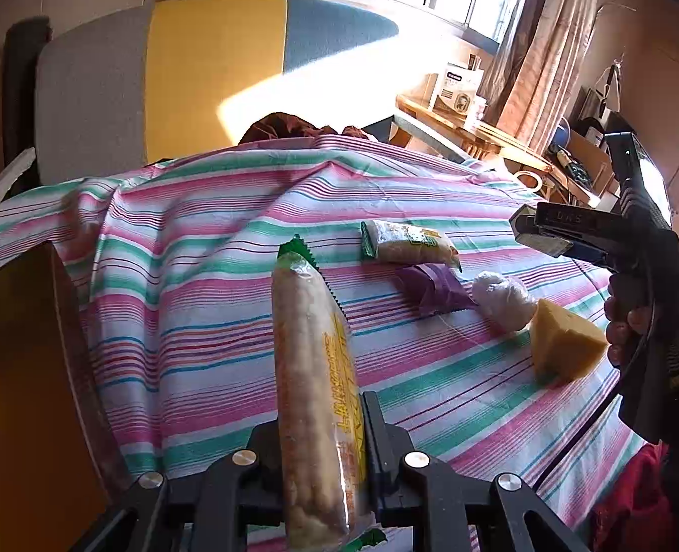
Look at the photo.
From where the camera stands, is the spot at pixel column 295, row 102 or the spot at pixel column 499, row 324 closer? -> spot at pixel column 499, row 324
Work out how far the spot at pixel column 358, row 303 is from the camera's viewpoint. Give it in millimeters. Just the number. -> 248
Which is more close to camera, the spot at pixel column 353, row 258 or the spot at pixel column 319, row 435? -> spot at pixel column 319, row 435
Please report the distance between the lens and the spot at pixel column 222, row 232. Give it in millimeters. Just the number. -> 276
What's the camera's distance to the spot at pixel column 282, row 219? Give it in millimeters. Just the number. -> 299
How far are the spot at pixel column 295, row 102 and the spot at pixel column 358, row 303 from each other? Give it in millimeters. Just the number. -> 787
